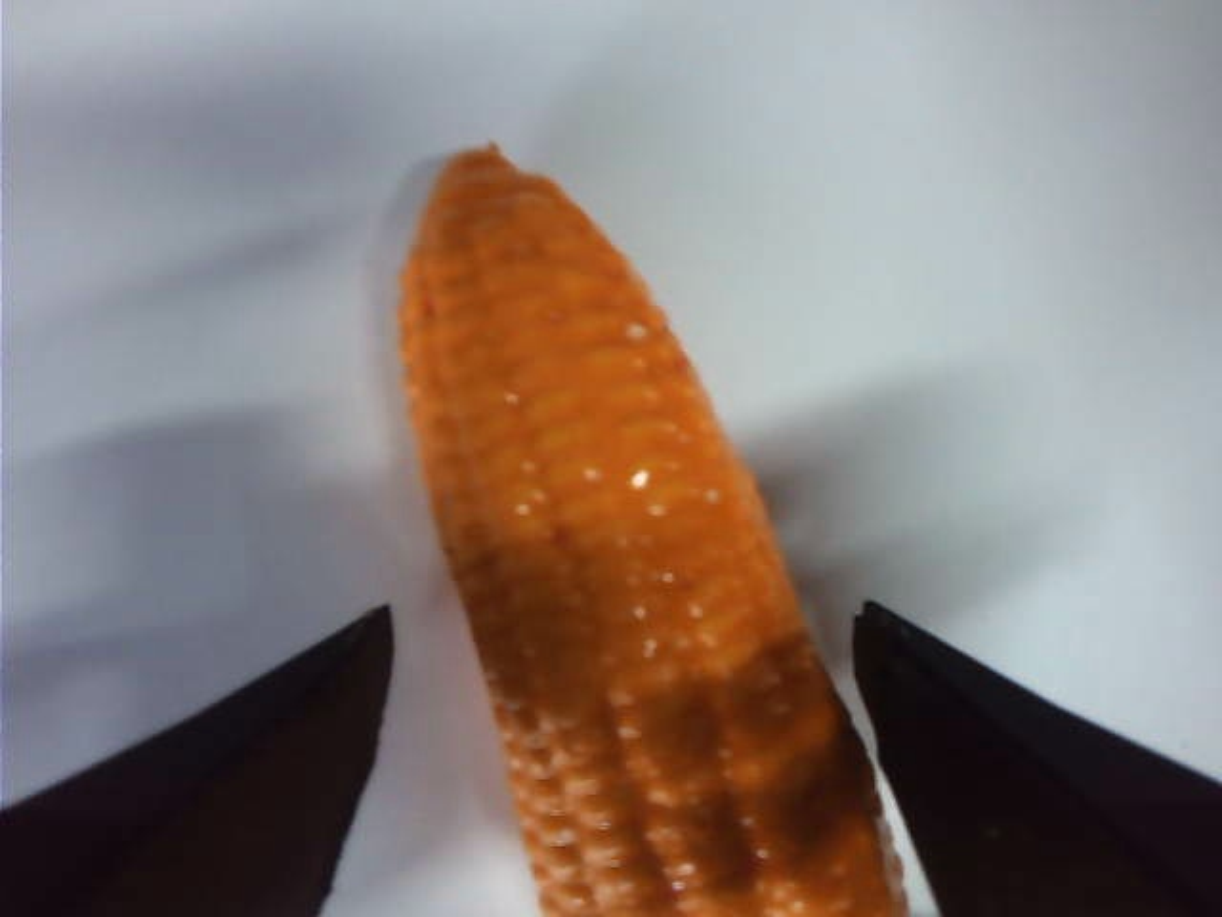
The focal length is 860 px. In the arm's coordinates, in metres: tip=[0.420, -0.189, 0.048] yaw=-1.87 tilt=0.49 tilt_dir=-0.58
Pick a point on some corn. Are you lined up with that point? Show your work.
Corn: at (611, 575)
Where the gripper would land: (625, 635)
Error right in the picture ≈ -0.006 m
Error up in the picture ≈ 0.010 m
Picture right, in the arm's axes = (cos(yaw), sin(yaw)) = (cos(-1.87), sin(-1.87)) = (-0.295, -0.956)
Picture up, in the arm's axes = (-sin(yaw), cos(yaw)) = (0.956, -0.295)
Move = error right × picture right + error up × picture up = -0.006 × (-0.295, -0.956) + 0.010 × (0.956, -0.295) = (0.011, 0.003) m
Goal = tip + move = (0.420, -0.189) + (0.011, 0.003) = (0.431, -0.186) m
Length of the move = √(0.011² + 0.003²) = 0.011 m
Lined up (within 0.02 m)? 0.011 < 0.02, so yes
